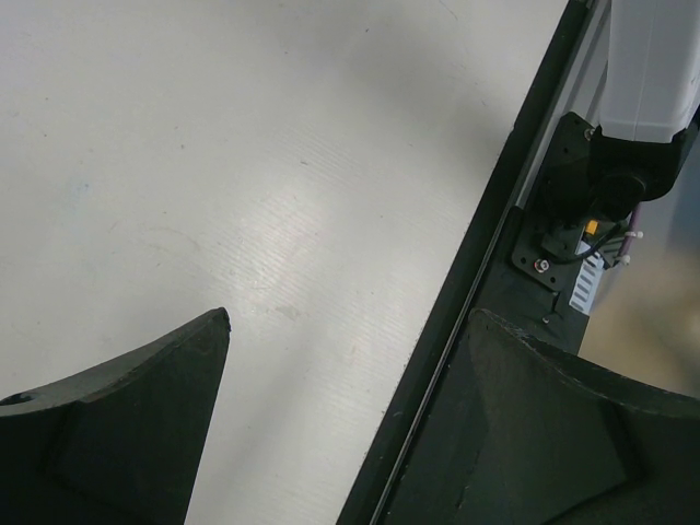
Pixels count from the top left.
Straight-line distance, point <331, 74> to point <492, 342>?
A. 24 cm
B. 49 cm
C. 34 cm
C. 34 cm
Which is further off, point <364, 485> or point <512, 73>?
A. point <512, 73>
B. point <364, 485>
A. point <512, 73>
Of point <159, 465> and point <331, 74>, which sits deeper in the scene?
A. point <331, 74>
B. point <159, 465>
A. point <331, 74>
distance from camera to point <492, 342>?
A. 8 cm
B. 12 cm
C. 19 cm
B. 12 cm
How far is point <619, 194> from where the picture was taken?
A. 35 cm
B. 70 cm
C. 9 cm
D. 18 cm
A. 35 cm
